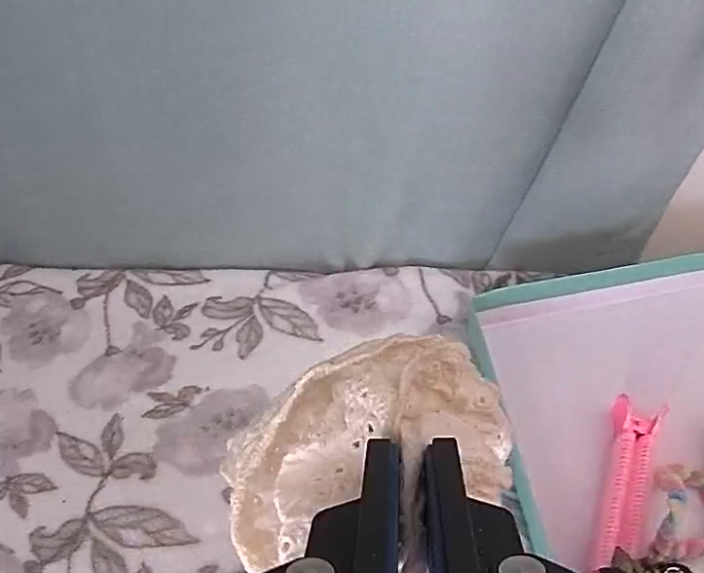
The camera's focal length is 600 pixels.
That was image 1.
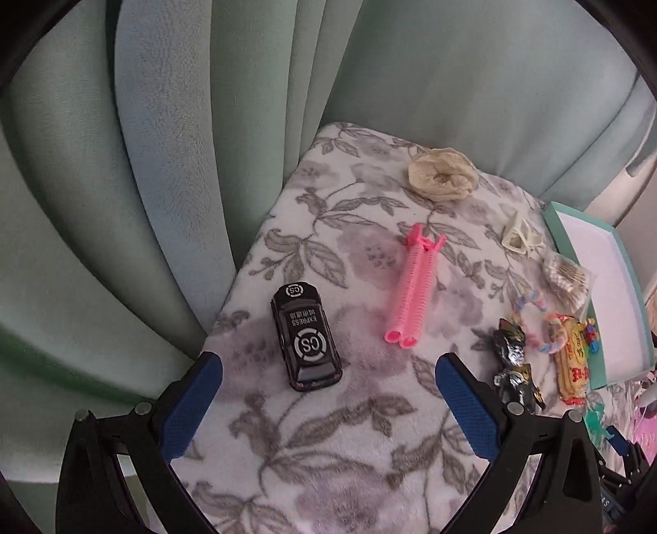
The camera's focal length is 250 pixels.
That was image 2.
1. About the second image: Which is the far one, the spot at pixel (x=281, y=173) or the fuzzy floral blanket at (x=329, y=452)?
the spot at pixel (x=281, y=173)
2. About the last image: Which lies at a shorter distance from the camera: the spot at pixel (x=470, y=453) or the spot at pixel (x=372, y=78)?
the spot at pixel (x=470, y=453)
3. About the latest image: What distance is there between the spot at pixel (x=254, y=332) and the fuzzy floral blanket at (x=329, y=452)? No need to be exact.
9 centimetres
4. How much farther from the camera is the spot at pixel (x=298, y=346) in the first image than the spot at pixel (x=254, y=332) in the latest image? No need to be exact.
22 centimetres
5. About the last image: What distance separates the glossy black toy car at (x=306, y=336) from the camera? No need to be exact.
14 centimetres
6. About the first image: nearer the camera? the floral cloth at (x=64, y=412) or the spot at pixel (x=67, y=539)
the spot at pixel (x=67, y=539)
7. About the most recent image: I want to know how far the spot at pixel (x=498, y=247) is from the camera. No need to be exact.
24 centimetres
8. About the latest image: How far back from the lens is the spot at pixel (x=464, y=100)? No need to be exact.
25 centimetres
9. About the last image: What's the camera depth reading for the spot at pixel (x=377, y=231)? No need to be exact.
23 centimetres
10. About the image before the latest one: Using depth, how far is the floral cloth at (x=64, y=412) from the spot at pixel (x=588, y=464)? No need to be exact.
32 centimetres
